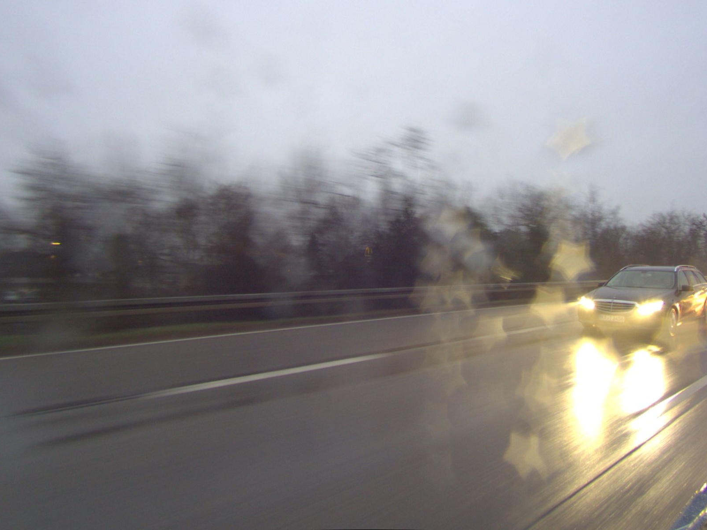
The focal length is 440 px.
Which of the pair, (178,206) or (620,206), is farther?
(620,206)

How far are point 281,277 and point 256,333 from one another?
3817mm

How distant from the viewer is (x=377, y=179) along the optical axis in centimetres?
1679

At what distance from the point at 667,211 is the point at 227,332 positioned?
46205 mm

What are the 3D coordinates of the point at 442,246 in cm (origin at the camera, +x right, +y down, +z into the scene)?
(421, -85, 2055)

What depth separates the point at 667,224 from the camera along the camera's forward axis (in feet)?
128

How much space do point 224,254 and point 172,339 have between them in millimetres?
4181

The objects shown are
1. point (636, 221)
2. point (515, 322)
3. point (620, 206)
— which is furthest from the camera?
point (636, 221)

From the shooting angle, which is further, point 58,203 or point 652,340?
point 58,203

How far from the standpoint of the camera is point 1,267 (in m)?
11.2

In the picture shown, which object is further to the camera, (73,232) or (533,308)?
(533,308)

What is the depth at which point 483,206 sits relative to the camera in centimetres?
2436

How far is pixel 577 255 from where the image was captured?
27.2 meters

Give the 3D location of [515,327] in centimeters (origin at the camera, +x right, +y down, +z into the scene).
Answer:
(372, 139, 995)

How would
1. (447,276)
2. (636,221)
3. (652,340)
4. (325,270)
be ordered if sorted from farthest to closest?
(636,221) → (447,276) → (325,270) → (652,340)

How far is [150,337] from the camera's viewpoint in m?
8.54

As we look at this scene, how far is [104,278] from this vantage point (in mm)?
10691

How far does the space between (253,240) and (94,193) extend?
4.54 m

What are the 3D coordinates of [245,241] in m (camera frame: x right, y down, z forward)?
(-3.17, -0.67, 12.99)

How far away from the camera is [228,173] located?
546 inches

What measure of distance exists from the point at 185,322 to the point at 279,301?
7.36 feet

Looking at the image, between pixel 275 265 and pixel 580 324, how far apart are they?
8.36m

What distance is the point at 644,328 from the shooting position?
30.0 ft
